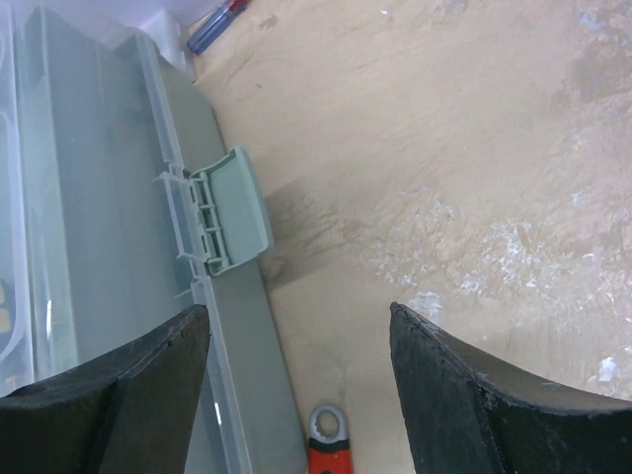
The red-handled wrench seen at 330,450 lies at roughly 338 millimetres from the camera.
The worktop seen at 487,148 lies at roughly 345 millimetres from the camera.
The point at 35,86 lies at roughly 279 millimetres from the camera.
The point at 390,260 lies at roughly 359 millimetres from the camera.
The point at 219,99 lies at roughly 485 millimetres from the camera.
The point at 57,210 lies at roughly 251 millimetres from the camera.
